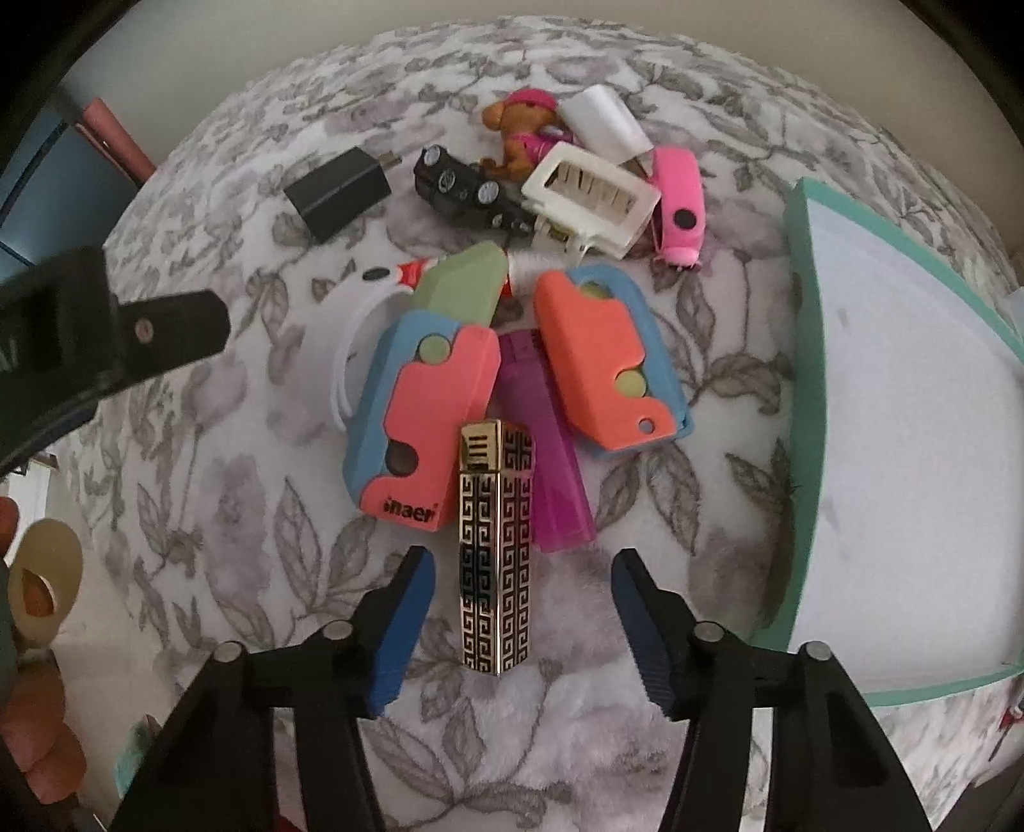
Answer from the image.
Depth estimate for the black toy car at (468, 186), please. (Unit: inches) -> 5.4in.
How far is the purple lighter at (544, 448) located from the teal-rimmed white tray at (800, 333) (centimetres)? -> Roughly 11.7cm in a straight line.
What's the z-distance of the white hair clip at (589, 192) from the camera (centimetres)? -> The white hair clip at (589, 192) sits about 14.2cm away.
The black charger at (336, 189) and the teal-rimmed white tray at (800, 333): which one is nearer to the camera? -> Looks like the teal-rimmed white tray.
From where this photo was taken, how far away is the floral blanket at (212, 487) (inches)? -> 6.1in.
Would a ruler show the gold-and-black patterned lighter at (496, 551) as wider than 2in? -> no
